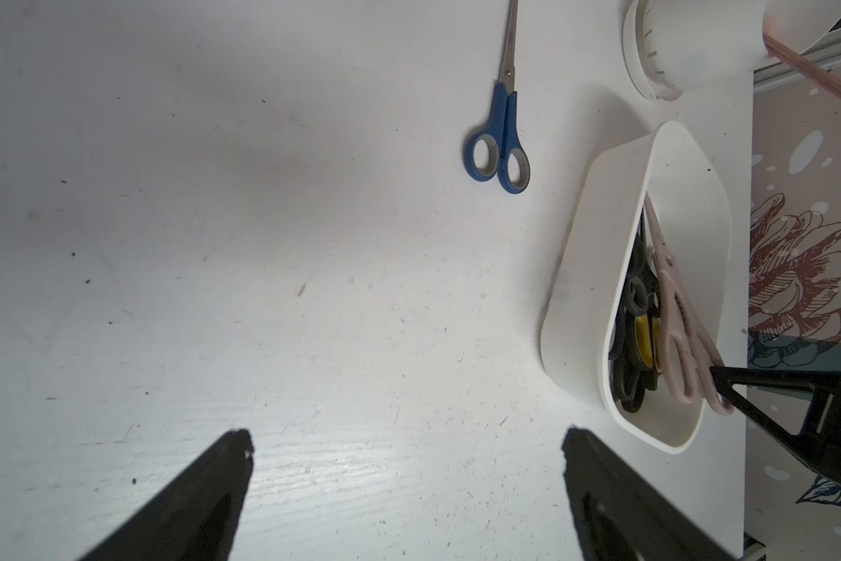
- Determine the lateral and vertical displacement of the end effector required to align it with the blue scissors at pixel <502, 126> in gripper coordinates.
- It's 7.4 centimetres to the right and 4.8 centimetres up in the gripper's frame.
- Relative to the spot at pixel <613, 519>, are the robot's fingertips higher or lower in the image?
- In the image, the robot's fingertips appear higher than the spot at pixel <613, 519>.
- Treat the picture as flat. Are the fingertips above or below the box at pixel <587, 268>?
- In the picture, the fingertips are below the box at pixel <587, 268>.
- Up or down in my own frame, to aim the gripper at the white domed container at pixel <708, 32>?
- Shift up.
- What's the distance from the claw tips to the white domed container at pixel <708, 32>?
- 41.5 centimetres away.
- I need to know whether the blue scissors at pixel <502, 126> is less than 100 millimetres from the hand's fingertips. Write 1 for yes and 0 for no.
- 0
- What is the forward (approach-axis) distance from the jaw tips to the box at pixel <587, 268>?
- Roughly 17.6 centimetres.
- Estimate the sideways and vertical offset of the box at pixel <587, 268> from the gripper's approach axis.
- The alignment correction needed for the box at pixel <587, 268> in gripper coordinates is 14.3 centimetres to the right and 4.8 centimetres down.
